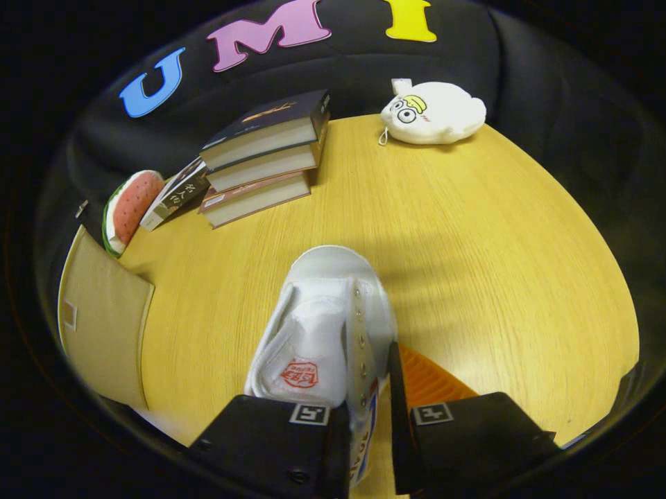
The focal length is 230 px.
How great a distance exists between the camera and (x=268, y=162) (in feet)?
0.900

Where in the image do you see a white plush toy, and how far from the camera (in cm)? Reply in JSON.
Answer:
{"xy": [433, 114], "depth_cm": 26.8}

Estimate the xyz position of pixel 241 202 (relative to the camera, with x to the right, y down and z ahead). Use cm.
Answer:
(-13.7, -7.9, 31.0)

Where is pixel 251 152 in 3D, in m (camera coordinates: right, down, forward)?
(-0.111, -0.142, 0.258)

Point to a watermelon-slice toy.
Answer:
(127, 207)

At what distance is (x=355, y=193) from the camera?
294mm

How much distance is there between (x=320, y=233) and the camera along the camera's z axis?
0.869 feet

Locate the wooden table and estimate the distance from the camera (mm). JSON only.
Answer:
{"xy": [511, 263], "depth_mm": 173}

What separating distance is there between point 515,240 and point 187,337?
15.96 inches

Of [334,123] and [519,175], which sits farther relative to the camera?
[334,123]

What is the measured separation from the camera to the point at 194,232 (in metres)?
0.346

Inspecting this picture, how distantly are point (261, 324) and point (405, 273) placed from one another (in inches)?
5.98

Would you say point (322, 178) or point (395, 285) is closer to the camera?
point (395, 285)

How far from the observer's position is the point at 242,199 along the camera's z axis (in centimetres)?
30.7

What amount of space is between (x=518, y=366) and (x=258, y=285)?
0.888ft

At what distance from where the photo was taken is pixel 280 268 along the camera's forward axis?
24.7 centimetres

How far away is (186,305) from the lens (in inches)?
9.93

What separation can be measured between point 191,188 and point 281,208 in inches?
7.85

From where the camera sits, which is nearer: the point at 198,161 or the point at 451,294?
the point at 451,294

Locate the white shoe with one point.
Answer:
(326, 326)

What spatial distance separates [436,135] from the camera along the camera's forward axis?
11.63 inches
